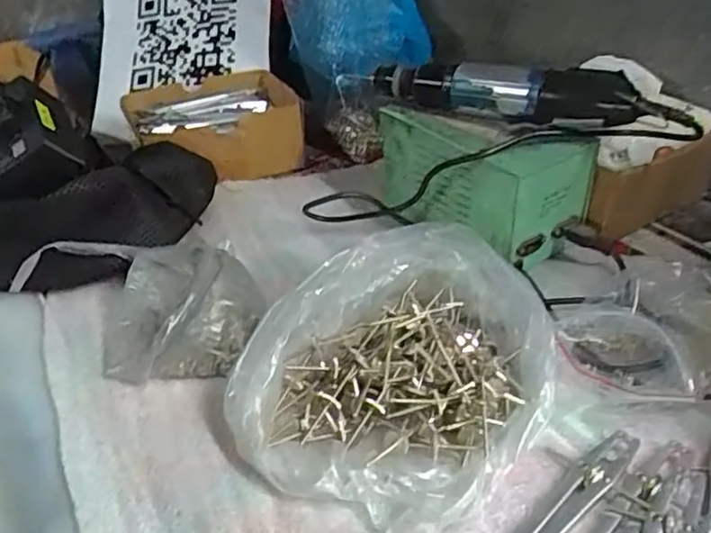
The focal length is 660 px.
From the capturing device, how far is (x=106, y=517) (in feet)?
1.142

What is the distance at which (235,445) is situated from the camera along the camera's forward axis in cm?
37.6

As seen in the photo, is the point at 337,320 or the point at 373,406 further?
the point at 337,320

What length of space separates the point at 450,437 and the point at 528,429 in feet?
0.143

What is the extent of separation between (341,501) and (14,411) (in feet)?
0.710

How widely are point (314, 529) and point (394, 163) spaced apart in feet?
1.058

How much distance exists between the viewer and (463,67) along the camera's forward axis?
0.516 metres

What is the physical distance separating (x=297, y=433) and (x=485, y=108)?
0.294m

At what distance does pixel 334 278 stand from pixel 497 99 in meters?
0.199

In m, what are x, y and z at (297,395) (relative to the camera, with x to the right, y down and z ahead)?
(-0.036, 0.080, 0.407)

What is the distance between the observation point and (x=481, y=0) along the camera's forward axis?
34.39 inches

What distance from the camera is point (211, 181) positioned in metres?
0.596

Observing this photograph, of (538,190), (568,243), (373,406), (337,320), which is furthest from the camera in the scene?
(568,243)

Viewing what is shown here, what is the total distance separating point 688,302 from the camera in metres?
0.426

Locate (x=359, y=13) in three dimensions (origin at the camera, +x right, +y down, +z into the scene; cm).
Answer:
(0.4, -27.2, 70.5)

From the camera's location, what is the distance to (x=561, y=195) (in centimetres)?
50.2

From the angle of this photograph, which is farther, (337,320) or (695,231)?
(695,231)

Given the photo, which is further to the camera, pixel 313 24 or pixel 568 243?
pixel 313 24

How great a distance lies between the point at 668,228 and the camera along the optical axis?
574 mm

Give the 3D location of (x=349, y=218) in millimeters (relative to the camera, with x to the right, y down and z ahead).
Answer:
(-5, -41, 566)

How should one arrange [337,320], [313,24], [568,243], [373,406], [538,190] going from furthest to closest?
[313,24] > [568,243] > [538,190] > [337,320] > [373,406]

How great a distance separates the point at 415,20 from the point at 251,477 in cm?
59.4

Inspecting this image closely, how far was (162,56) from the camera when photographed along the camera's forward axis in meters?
0.756
